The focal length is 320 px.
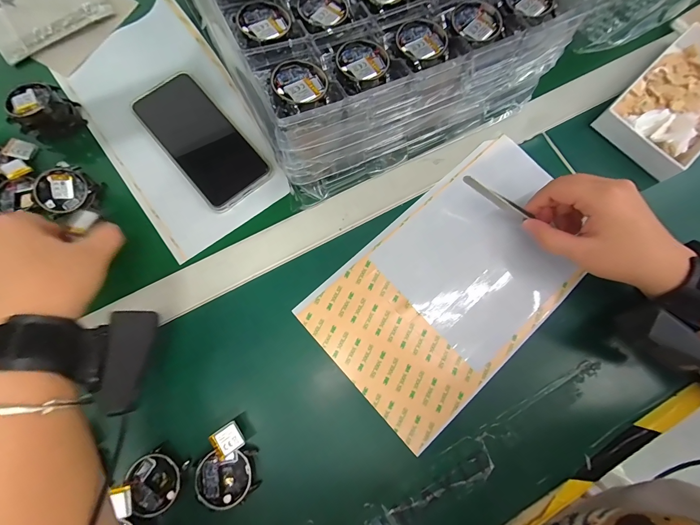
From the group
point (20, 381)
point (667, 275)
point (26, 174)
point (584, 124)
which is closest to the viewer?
point (20, 381)

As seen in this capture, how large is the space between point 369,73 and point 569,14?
0.632ft

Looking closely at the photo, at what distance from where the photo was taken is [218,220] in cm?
33.4

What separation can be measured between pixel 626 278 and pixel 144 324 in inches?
15.42

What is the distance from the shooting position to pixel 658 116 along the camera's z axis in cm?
33.6

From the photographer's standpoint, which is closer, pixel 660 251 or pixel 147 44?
pixel 660 251

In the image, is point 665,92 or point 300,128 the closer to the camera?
point 300,128

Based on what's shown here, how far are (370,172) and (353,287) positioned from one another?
0.120m

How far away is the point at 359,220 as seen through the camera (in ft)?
1.086

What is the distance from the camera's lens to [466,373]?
294 mm

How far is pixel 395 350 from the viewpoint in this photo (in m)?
0.299

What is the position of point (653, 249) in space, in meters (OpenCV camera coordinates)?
(0.240, -0.010, 0.252)

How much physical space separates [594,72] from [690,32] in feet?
0.459

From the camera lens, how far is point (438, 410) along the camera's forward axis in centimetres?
28.6

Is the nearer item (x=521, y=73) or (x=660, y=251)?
(x=660, y=251)

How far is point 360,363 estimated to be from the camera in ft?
0.971

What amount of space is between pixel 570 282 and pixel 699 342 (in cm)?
9.5

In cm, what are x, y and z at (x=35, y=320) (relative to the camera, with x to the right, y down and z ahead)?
(-19.2, 3.6, 19.4)

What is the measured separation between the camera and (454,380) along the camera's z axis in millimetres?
293

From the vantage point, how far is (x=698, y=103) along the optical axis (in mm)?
366

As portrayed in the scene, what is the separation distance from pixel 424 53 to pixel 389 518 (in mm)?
395

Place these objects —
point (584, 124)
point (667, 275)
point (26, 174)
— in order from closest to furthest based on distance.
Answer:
point (667, 275)
point (26, 174)
point (584, 124)

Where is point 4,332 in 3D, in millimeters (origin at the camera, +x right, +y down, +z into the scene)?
(-202, 41, 186)
